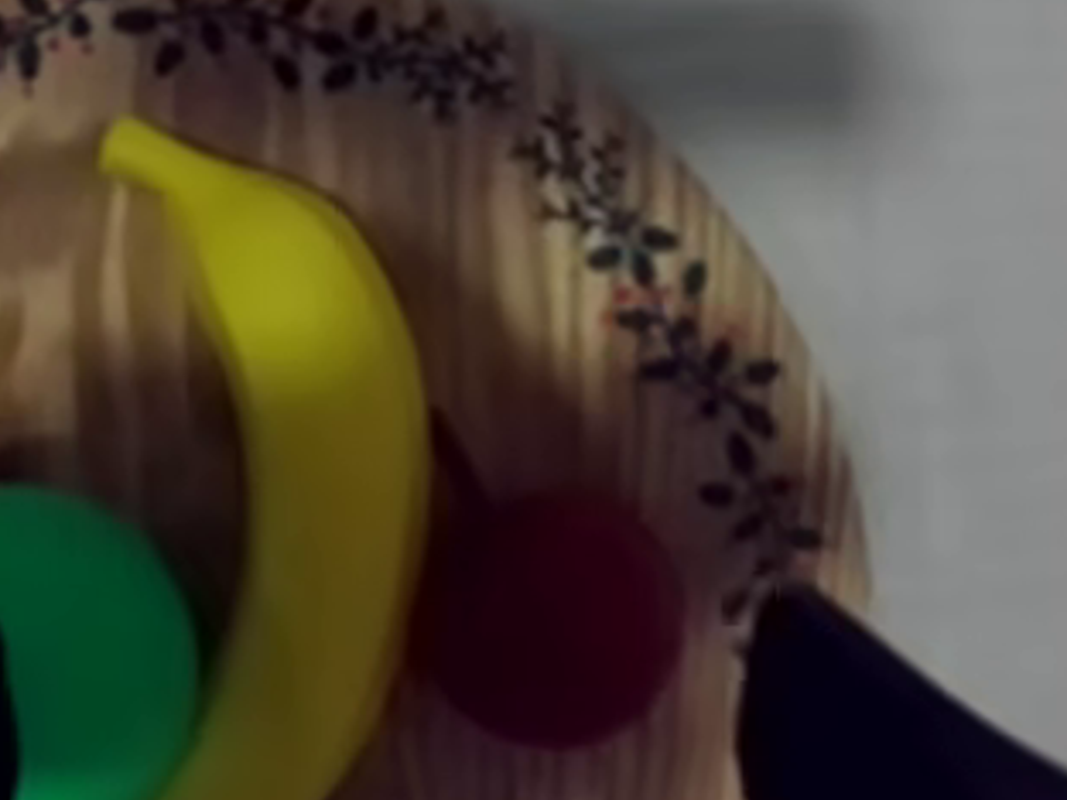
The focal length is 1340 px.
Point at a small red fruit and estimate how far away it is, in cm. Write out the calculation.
Location: (545, 617)
Opposite edges: (477, 726), (635, 515)
Size in pixels = sqrt((635 - 477)^2 + (726 - 515)^2) = 264 px
Physical size ≈ 4.8 cm
Distance from the camera = focal length * physical size / size in pixels = 1340 * 4.8 / 264 = 24.4 cm
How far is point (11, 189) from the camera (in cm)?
24.8
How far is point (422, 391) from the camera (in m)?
0.237
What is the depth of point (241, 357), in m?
0.228
